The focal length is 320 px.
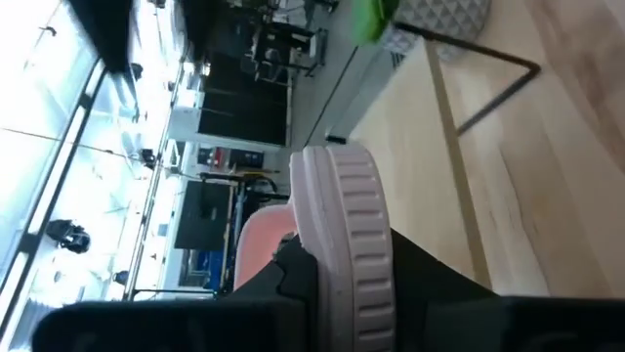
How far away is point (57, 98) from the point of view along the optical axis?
3.22 meters

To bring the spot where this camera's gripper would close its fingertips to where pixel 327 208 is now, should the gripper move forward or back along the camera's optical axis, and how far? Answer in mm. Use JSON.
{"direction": "back", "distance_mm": 28}

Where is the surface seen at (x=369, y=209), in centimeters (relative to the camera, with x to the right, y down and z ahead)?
(1.4, 0.8, 8.2)

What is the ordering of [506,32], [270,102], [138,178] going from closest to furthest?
[506,32] → [138,178] → [270,102]

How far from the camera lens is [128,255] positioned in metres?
4.27

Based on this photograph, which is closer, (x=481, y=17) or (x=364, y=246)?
(x=364, y=246)

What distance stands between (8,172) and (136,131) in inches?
71.29

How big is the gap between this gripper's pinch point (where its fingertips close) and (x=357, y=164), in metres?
0.03

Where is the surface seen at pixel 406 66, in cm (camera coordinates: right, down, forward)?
(9.5, -11.7, 32.8)

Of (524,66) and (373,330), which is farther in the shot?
(524,66)

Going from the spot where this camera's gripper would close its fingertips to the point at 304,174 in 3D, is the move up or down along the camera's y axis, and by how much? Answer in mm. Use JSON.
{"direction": "up", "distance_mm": 20}

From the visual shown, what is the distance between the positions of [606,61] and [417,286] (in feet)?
1.15

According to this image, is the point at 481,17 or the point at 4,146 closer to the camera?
the point at 481,17

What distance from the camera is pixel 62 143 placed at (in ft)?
7.95

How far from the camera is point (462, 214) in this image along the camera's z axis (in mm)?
228

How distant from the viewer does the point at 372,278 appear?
2.89 inches

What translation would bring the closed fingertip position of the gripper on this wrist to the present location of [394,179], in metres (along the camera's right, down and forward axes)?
(0.071, -0.019, 0.217)

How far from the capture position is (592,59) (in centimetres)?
29.4

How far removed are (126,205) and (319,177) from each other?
514.1 cm

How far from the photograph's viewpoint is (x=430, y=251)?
25.7 centimetres

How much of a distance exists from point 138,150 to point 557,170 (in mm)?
5000

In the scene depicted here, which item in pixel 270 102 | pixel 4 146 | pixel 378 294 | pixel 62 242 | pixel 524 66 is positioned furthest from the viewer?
pixel 270 102

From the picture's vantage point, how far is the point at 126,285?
4137 millimetres

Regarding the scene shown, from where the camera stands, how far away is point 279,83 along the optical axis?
5419 millimetres

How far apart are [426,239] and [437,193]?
4.0cm

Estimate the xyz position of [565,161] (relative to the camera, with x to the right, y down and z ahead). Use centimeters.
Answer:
(24.5, -1.7, 30.5)

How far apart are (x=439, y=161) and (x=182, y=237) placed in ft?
9.68
